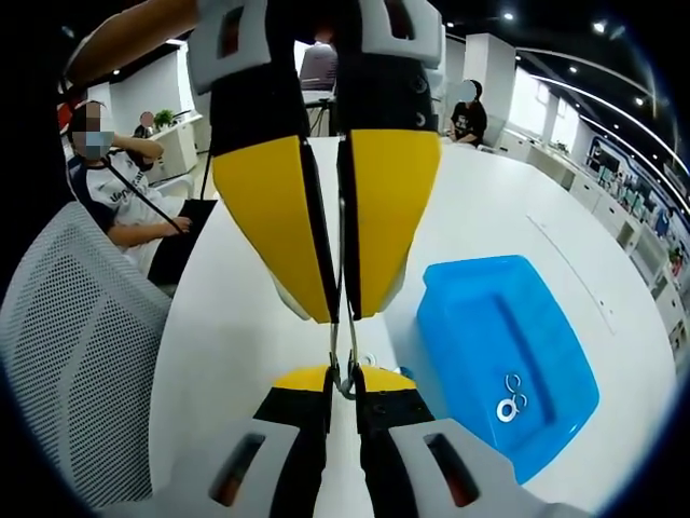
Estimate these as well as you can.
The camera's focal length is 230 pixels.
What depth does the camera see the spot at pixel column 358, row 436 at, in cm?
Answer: 12.0
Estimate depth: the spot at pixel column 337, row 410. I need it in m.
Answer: 0.134
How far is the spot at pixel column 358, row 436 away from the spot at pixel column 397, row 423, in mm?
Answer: 87
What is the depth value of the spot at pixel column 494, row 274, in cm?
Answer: 18.0
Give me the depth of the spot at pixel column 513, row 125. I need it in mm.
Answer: 2842
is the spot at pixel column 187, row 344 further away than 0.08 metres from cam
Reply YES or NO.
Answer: YES
